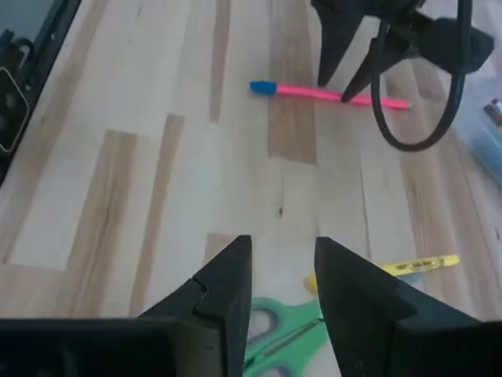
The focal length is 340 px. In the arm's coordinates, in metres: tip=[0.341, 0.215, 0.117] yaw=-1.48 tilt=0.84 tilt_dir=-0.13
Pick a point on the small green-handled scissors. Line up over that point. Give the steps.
Small green-handled scissors: at (282, 349)
Where the gripper would land: (218, 306)
Offset right in the picture ≈ 0.042 m
Offset up in the picture ≈ -0.026 m
Picture right, in the arm's axes = (cos(yaw), sin(yaw)) = (cos(-1.48), sin(-1.48)) = (0.091, -0.996)
Picture up, in the arm's axes = (-sin(yaw), cos(yaw)) = (0.996, 0.091)
Move = offset right × picture right + offset up × picture up = 0.042 × (0.091, -0.996) + (-0.026) × (0.996, 0.091) = (-0.022, -0.044) m
Target = tip + move = (0.341, 0.215) + (-0.022, -0.044) = (0.319, 0.171) m
Length of the move = √((-0.022)² + (-0.044)²) = 0.049 m
Already lined up (within 0.02 m)? 0.049 ≥ 0.02, so no
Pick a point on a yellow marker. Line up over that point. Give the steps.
Yellow marker: at (424, 265)
Where the gripper would land: (218, 306)
Offset right in the picture ≈ 0.169 m
Offset up in the picture ≈ 0.038 m
Picture right, in the arm's axes = (cos(yaw), sin(yaw)) = (cos(-1.48), sin(-1.48)) = (0.091, -0.996)
Picture up, in the arm's axes = (-sin(yaw), cos(yaw)) = (0.996, 0.091)
Move = offset right × picture right + offset up × picture up = 0.169 × (0.091, -0.996) + 0.038 × (0.996, 0.091) = (0.053, -0.165) m
Target = tip + move = (0.341, 0.215) + (0.053, -0.165) = (0.394, 0.050) m
Length of the move = √(0.053² + (-0.165)²) = 0.173 m
Already lined up (within 0.02 m)? 0.173 ≥ 0.02, so no
